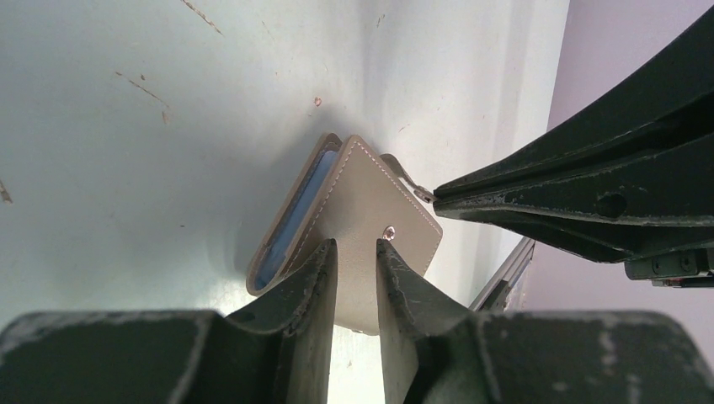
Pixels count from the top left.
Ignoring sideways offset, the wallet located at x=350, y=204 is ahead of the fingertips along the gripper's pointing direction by 0.017 m.
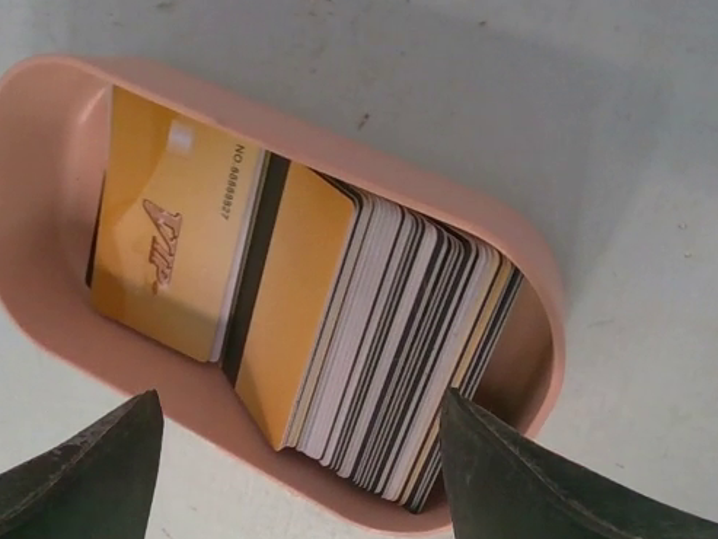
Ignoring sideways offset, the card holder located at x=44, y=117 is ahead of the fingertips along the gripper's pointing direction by 0.114 m.
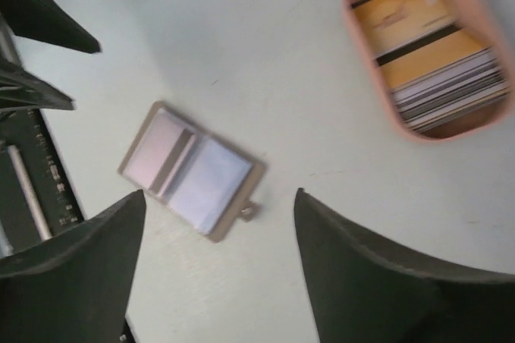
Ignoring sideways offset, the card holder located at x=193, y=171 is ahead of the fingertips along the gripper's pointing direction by 0.149 m.
